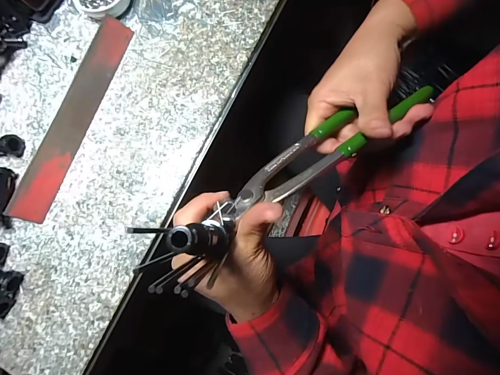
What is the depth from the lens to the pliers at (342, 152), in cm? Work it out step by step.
Edge pixels: (235, 222), (419, 89)
True size across the view ≈ 17.9 cm
Size in the image = sqrt((419 - 235)^2 + (222 - 89)^2) = 227 px
Focal length ≈ 300 px
Depth = focal length * true size / size in the image = 300 * 17.9 / 227 = 23.7 cm
